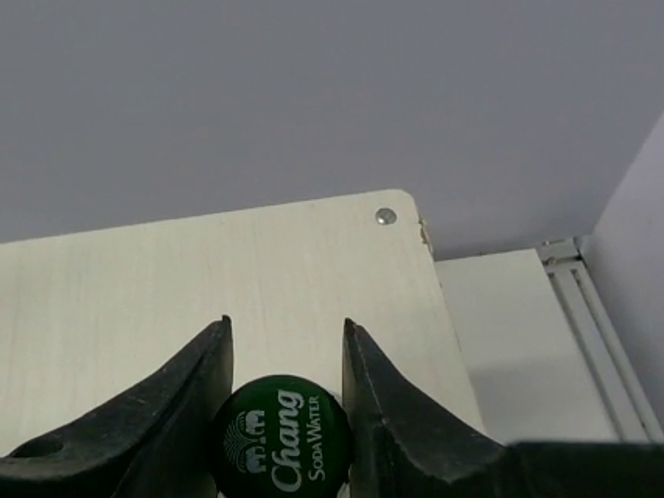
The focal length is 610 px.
greater camera distance (the spot at [546, 343], the spot at [87, 2]): spot at [546, 343]
the spot at [128, 185] camera distance (centimeters): 55.6
the spot at [359, 377] distance to camera (centimeters): 10.5
